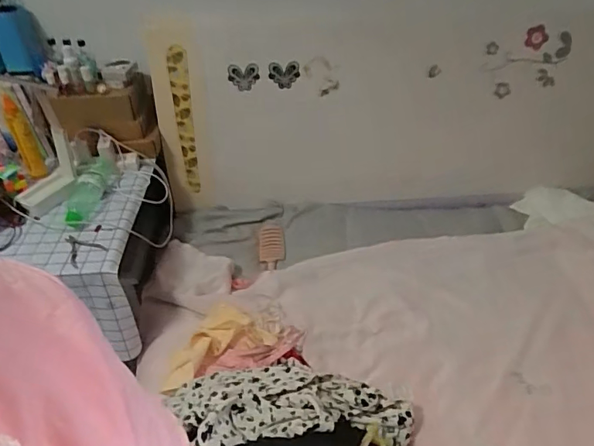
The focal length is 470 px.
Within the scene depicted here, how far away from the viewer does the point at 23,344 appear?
213 millimetres

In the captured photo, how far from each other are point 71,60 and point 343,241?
82.8 cm

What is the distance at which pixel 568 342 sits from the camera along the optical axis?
1.022 meters

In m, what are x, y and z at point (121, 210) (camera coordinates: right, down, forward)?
(-0.396, -0.027, 1.067)

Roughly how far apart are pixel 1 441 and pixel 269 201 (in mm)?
1277

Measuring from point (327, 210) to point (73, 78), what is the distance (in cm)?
73.9

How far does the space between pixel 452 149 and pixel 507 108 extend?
219 millimetres

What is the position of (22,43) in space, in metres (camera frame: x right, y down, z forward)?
(-0.638, -0.415, 1.100)

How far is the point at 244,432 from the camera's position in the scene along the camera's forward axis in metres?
0.875

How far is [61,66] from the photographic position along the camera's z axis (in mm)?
1131

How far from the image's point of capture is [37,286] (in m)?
0.235

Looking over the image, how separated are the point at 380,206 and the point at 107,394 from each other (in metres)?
1.226

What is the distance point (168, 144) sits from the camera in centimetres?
126.5

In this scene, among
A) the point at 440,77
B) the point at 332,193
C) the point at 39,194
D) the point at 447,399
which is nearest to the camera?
the point at 447,399

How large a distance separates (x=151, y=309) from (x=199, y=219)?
294mm

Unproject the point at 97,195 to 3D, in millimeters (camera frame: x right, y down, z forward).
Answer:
(-450, -62, 1067)

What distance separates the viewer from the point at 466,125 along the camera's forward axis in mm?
1402

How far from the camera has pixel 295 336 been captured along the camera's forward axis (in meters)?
1.064

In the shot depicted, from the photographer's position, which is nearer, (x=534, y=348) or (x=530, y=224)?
(x=534, y=348)

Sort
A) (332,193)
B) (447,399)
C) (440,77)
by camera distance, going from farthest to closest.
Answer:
(332,193), (440,77), (447,399)

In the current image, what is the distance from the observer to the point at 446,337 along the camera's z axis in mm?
1068

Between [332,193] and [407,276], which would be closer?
[407,276]
